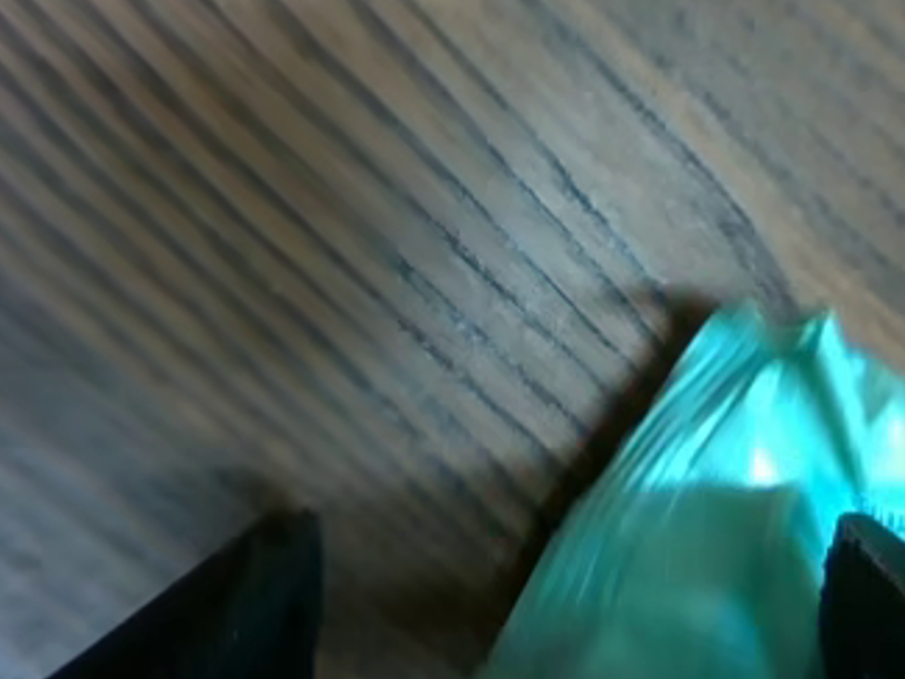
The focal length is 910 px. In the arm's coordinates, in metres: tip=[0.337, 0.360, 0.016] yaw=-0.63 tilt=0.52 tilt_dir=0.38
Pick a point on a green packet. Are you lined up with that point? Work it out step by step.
Green packet: pixel (661, 635)
Going straight down, the gripper lands at: (520, 506)
Offset right in the picture ≈ 0.012 m
Offset up in the picture ≈ -0.010 m
Picture right, in the arm's axes = (cos(yaw), sin(yaw)) = (cos(-0.63), sin(-0.63)) = (0.808, -0.589)
Picture up, in the arm's axes = (-sin(yaw), cos(yaw)) = (0.589, 0.808)
Move = offset right * picture right + offset up * picture up = 0.012 * (0.808, -0.589) + (-0.010) * (0.589, 0.808) = (0.004, -0.015) m
Target = tip + move = (0.337, 0.360) + (0.004, -0.015) = (0.341, 0.345) m
Distance to move = sqrt(0.004^2 + (-0.015)^2) = 0.016 m
Lined up (within 0.02 m)? 0.016 < 0.02, so yes
